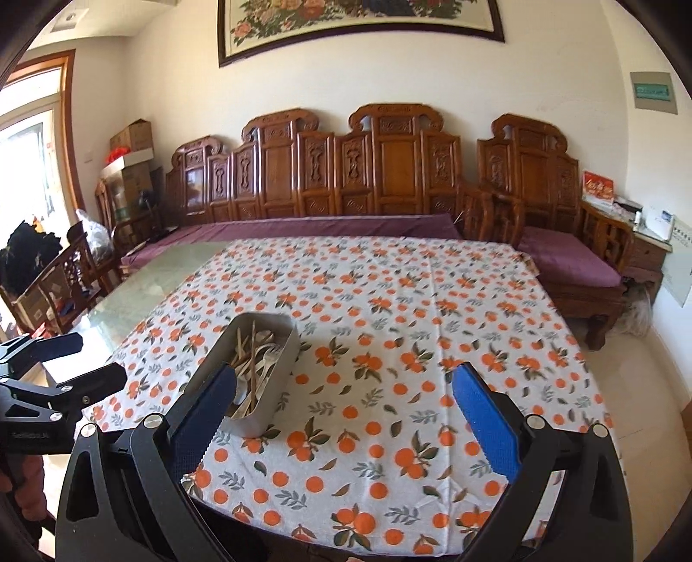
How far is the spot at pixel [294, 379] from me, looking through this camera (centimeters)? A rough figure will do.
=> 40 centimeters.
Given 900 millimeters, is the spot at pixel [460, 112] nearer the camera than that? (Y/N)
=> N.
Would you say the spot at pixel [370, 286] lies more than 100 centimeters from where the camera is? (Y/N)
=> N.
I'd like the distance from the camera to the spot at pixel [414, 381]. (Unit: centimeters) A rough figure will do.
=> 38 centimeters.
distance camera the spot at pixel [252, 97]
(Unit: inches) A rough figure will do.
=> 52 inches.
